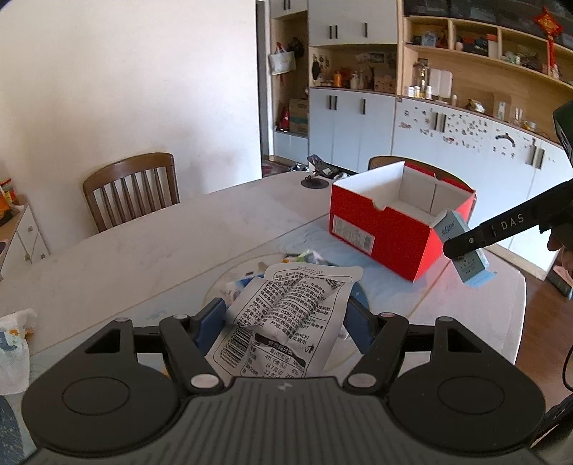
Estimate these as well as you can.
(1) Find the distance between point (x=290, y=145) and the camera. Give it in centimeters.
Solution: 302.9 centimeters
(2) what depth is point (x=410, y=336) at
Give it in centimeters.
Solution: 8.7 centimeters
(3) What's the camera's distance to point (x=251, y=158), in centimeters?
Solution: 150.7 centimeters
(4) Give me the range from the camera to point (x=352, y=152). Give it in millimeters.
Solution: 2394 millimeters
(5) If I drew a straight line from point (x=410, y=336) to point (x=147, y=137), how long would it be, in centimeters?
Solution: 129.5 centimeters
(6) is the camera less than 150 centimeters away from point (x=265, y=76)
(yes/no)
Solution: no
